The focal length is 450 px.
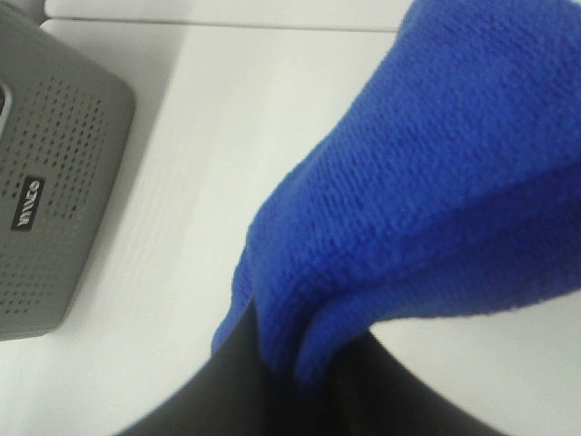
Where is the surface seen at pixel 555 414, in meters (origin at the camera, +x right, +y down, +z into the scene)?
(0.192, 0.154, 0.332)

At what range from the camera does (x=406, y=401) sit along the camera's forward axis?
0.069 m

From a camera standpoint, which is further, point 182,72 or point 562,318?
point 182,72

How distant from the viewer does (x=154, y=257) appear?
0.525 m

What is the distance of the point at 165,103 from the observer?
1.861 ft

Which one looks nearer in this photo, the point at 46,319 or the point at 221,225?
the point at 221,225

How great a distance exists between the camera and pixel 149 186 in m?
0.551

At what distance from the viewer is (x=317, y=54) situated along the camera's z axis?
0.484 meters

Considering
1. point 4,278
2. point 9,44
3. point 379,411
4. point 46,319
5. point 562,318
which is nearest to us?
point 379,411

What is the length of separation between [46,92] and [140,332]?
271 mm

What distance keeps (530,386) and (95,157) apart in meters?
0.484

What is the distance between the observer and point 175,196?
1.740ft

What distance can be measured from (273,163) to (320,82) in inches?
3.86

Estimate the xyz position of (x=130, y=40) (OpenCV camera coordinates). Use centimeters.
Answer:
(-21.7, -21.9, 62.0)

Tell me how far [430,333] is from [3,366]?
0.546 metres

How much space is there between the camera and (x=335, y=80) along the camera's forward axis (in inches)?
18.39

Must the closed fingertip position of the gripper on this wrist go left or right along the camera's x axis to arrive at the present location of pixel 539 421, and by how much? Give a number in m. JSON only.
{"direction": "right", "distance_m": 0.182}

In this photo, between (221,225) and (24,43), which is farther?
(221,225)

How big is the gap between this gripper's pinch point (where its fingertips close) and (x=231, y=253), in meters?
0.366

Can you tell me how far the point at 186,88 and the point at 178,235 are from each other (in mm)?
182

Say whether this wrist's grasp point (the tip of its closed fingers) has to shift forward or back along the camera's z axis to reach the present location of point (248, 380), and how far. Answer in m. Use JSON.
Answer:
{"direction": "back", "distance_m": 0.045}

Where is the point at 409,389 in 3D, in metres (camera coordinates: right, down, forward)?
(0.019, 0.030, 0.073)

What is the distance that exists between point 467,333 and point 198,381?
33.9 cm

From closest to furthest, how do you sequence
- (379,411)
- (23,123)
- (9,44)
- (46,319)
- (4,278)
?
(379,411) → (9,44) → (23,123) → (4,278) → (46,319)

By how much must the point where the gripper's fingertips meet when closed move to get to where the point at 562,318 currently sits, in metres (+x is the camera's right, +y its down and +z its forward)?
(0.202, 0.055, 0.221)

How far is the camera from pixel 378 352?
0.276ft

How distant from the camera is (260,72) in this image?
51.2cm
